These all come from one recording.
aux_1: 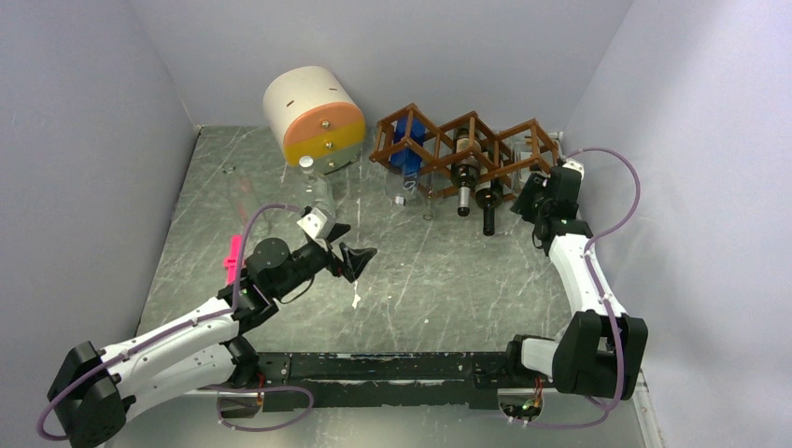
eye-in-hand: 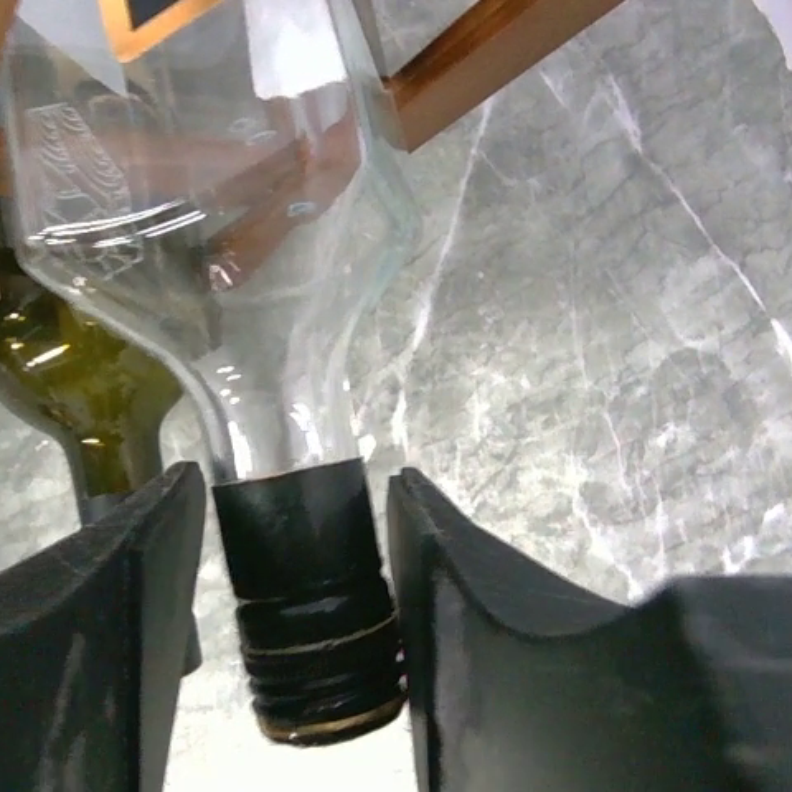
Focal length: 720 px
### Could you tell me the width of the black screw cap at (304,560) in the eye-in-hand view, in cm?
2.6 cm.

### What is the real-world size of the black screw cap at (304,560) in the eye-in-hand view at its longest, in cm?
4.4 cm.

